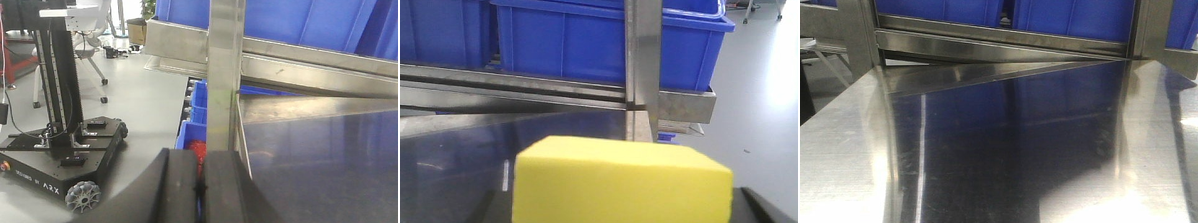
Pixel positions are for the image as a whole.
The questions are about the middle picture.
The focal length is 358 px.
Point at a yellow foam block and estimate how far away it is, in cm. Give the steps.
Position in the image: (618, 222)
Endpoints: (512, 218), (729, 218)
Apparent size = 729 - 512 = 217 px
Physical size ~ 5.3 cm
Depth = focal length * physical size / apparent size = 358 * 5.3 / 217 = 8.7 cm
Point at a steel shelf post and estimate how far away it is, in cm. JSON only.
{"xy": [643, 42], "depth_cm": 61.8}
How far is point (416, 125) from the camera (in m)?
0.649
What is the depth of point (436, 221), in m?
0.435
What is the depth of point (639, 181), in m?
0.084
